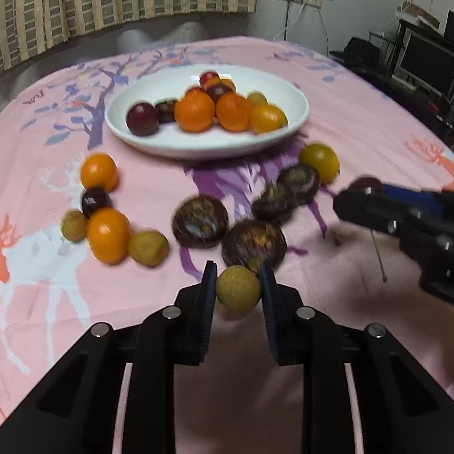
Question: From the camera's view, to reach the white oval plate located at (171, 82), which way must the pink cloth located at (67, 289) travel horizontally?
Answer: right

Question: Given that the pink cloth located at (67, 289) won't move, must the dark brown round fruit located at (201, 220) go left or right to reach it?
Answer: left

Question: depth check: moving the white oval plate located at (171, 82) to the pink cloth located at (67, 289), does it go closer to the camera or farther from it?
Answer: closer

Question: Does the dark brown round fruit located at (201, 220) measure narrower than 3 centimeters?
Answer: no

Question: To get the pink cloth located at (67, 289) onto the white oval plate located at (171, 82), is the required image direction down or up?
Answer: up

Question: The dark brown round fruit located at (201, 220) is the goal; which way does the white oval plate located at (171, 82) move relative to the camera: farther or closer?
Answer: closer

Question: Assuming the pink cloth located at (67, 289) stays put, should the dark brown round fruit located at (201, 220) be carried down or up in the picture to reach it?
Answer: down

